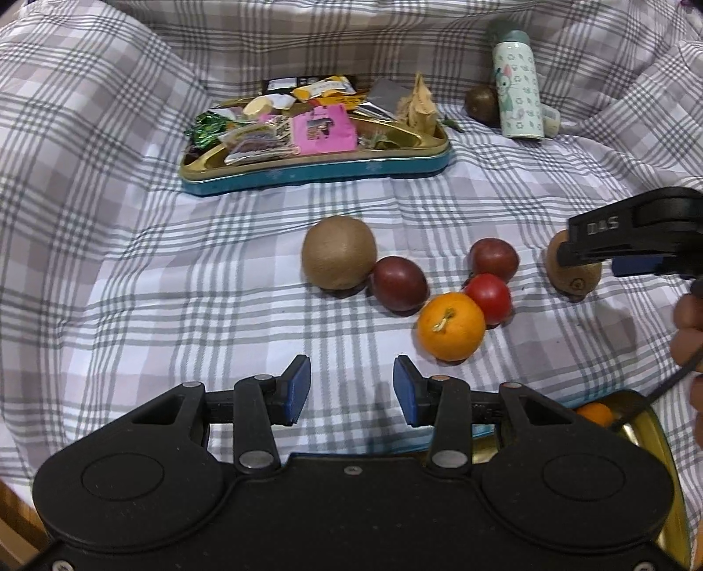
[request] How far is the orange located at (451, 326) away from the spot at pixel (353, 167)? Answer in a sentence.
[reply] They're about 198 mm apart.
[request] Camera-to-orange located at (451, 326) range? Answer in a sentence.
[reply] The camera is 188 mm from the orange located at (451, 326).
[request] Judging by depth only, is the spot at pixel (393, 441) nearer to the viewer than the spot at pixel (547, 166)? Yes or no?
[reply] Yes
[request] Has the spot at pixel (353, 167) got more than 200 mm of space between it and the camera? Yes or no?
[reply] Yes
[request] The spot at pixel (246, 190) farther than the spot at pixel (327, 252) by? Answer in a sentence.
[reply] My estimate is 105 mm.
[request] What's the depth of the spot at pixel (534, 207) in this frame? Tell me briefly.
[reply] About 302 mm from the camera.
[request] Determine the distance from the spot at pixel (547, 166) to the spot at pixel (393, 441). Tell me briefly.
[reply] Just about 386 mm.
